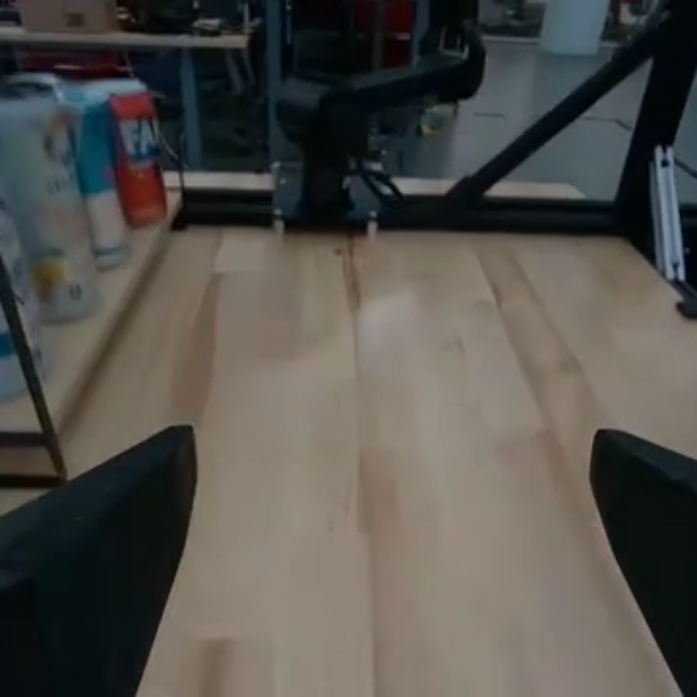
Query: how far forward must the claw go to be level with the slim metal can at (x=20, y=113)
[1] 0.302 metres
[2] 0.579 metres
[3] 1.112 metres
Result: 1
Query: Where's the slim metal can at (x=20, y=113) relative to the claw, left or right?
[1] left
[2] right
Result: 1
